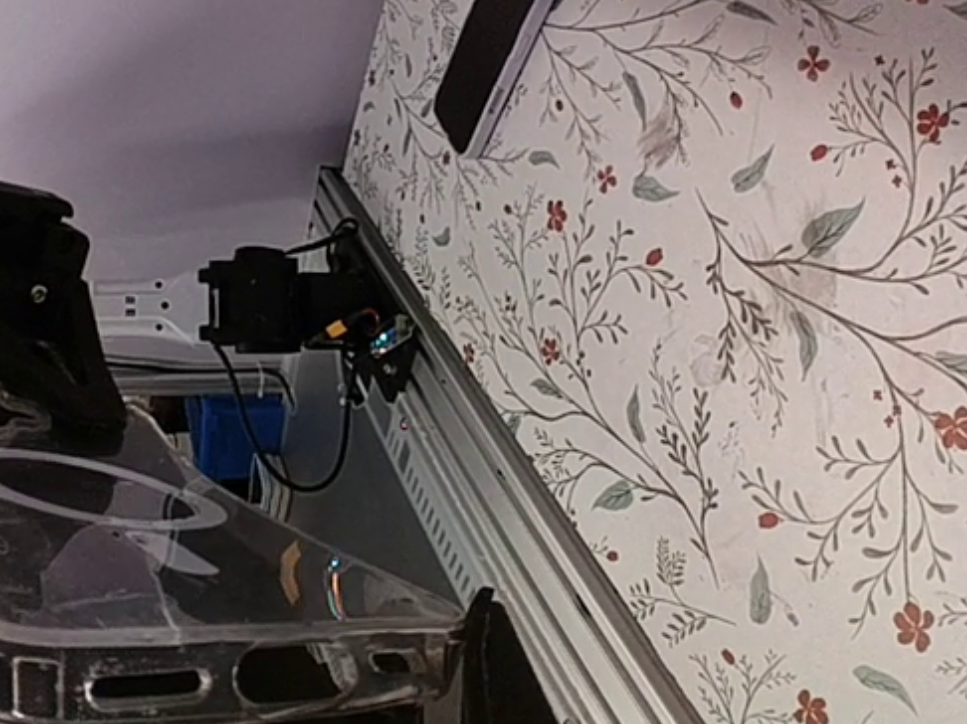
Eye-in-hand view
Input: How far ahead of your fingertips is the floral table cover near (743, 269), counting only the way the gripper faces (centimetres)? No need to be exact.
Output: about 18 centimetres
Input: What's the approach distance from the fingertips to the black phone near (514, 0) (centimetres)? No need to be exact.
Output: about 37 centimetres
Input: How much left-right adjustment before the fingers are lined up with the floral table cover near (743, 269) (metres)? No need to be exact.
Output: 0.13 metres to the right
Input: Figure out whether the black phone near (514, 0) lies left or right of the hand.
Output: right
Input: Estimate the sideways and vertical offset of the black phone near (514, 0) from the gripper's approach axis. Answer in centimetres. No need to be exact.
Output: 5 centimetres to the right, 8 centimetres up
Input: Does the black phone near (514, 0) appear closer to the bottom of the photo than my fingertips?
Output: no
